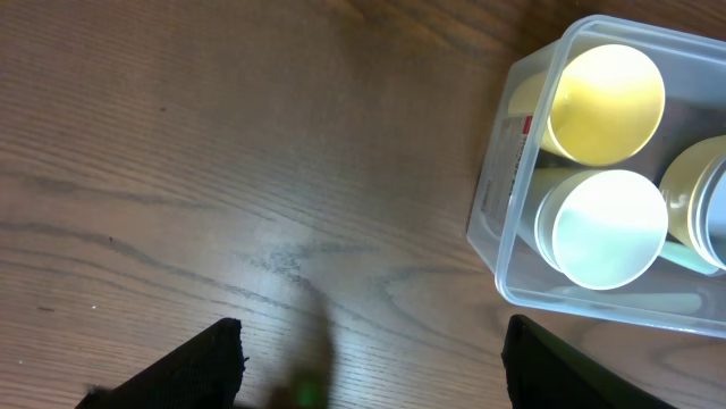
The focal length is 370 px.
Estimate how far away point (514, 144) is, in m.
0.249
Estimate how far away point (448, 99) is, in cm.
31.1
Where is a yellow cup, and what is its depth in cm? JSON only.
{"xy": [608, 103], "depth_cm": 26.7}
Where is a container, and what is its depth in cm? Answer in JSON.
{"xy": [674, 299], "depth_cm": 37.0}
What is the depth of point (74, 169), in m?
0.301
